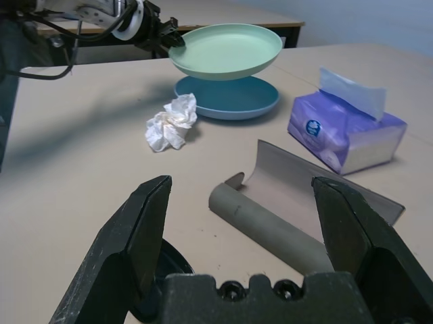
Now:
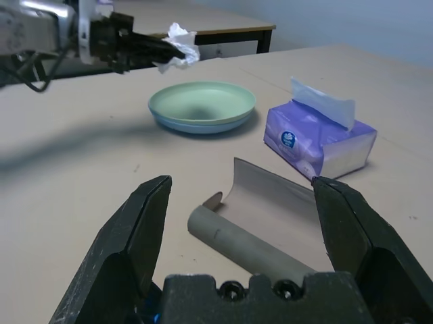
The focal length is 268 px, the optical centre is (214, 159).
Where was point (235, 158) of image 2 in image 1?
[259, 140]
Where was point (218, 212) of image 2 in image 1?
[239, 190]
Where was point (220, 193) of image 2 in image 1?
[242, 173]
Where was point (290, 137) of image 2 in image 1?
[315, 125]
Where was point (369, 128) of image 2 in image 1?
[398, 121]
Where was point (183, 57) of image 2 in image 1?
moved
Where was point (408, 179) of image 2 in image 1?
out of view
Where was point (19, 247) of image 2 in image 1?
[51, 209]
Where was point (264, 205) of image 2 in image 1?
[286, 189]
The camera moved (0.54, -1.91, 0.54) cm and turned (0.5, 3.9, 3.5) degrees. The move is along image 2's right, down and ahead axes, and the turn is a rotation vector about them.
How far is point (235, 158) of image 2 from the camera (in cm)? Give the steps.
In image 1: (259, 140)
Lens distortion: small
With the camera's turn undone = (259, 140) rotated by (-0.5, -3.9, -3.5) degrees = (239, 140)
Shift in y = 140 − 158 = -18 px
Pixels from centre = 140 − 159 = -19 px
Depth = (focal length × move down − pixels from centre × move ahead) ÷ shift = (268 × (-1.91) − (-19) × 0.54) ÷ (-18) = (-511.88 − (-10.26)) ÷ (-18) = -501.62 ÷ (-18) = 27.9 cm
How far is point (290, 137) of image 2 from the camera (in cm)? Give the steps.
In image 1: (315, 125)
Lens distortion: small
With the camera's turn undone = (315, 125) rotated by (-0.5, -3.9, -3.5) degrees = (292, 123)
Shift in y = 123 − 137 = -14 px
Pixels from centre = 123 − 159 = -36 px
Depth = (focal length × move down − pixels from centre × move ahead) ÷ shift = (268 × (-1.91) − (-36) × 0.54) ÷ (-14) = (-511.88 − (-19.44)) ÷ (-14) = -492.44 ÷ (-14) = 35.2 cm
